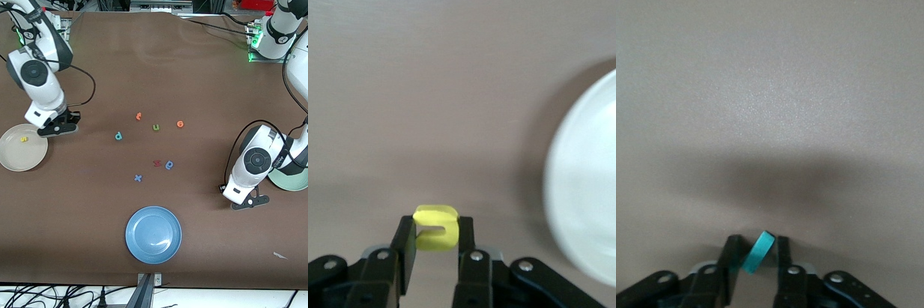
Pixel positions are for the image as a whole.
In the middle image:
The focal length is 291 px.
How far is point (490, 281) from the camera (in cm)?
10.2
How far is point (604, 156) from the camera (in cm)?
24.0
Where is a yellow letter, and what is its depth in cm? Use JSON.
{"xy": [436, 223], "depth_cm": 15.0}
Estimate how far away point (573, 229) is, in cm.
24.8
